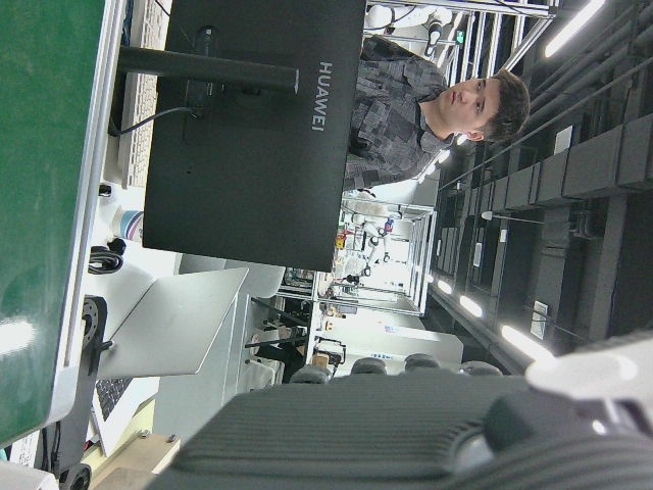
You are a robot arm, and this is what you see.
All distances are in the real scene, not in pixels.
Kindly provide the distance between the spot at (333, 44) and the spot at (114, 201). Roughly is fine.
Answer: 46cm
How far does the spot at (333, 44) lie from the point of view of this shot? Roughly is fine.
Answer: 75cm
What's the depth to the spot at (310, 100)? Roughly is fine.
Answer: 75cm
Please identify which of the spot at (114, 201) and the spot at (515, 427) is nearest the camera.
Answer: the spot at (515, 427)
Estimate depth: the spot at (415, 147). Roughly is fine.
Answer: 136cm
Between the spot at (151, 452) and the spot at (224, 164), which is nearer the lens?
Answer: the spot at (224, 164)
